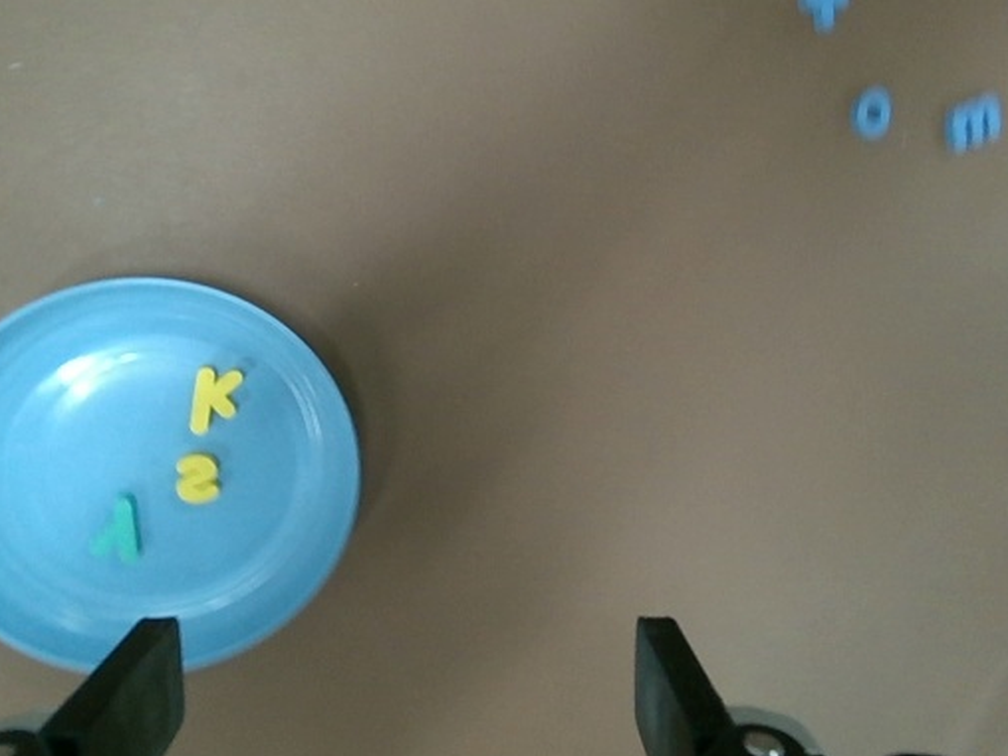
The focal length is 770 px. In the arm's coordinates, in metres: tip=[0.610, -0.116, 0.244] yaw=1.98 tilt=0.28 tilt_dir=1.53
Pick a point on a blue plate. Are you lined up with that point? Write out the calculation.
Blue plate: pixel (72, 510)
Where the gripper would land: (323, 378)
Offset right in the image ≈ -0.124 m
Offset up in the image ≈ -0.060 m
Image right, in the arm's axes = (cos(yaw), sin(yaw)) = (cos(1.98), sin(1.98)) = (-0.398, 0.917)
Image up, in the arm's axes = (-sin(yaw), cos(yaw)) = (-0.917, -0.398)
Move = offset right × image right + offset up × image up = -0.124 × (-0.398, 0.917) + (-0.060) × (-0.917, -0.398) = (0.104, -0.090) m
Target = tip + move = (0.610, -0.116) + (0.104, -0.090) = (0.714, -0.206) m
Distance to move = √(0.104² + (-0.090)²) = 0.138 m
Lined up (within 0.02 m)? 0.138 ≥ 0.02, so no
